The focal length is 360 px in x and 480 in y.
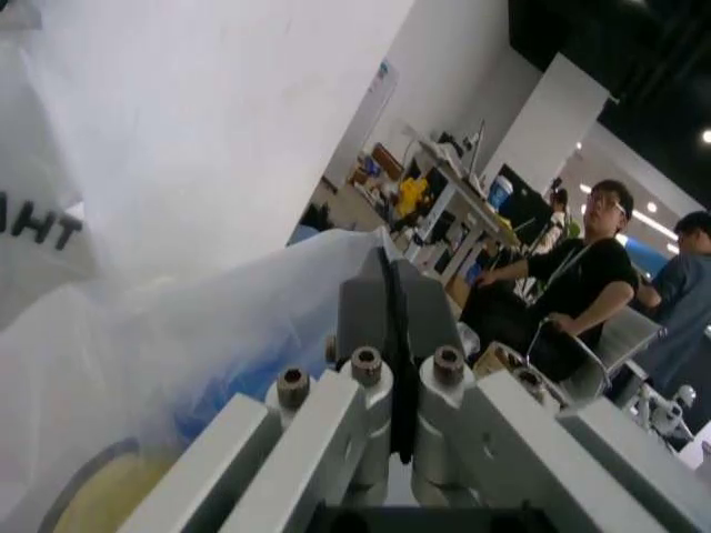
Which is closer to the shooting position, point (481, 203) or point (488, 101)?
point (481, 203)

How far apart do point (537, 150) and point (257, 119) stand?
5279 millimetres

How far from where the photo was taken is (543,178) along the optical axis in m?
4.901

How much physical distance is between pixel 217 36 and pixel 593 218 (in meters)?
1.884

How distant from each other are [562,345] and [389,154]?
3146 mm

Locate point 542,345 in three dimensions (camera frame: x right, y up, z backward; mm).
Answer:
(911, -281, -1734)

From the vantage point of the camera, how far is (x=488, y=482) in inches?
2.98

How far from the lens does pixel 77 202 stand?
1.157 ft

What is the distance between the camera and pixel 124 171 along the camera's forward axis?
391mm

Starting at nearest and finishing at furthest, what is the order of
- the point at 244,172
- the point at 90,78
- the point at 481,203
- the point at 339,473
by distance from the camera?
the point at 339,473 < the point at 90,78 < the point at 244,172 < the point at 481,203

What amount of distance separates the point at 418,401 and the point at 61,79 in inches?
14.69

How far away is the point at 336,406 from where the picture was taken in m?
0.075

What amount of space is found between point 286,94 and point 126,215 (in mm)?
248

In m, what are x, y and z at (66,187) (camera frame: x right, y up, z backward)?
(-0.277, 0.059, -0.337)

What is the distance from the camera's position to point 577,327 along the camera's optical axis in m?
1.609

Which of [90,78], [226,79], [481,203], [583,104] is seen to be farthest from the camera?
[583,104]

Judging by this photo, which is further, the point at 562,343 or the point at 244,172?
the point at 562,343

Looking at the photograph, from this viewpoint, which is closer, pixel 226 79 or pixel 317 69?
pixel 226 79

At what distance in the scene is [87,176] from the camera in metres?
0.362

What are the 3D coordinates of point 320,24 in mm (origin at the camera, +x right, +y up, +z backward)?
(-49, 259, -505)

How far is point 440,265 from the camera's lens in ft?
9.702

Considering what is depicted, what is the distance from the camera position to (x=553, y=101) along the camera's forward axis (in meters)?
4.907

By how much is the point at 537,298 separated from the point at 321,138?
1.607 m
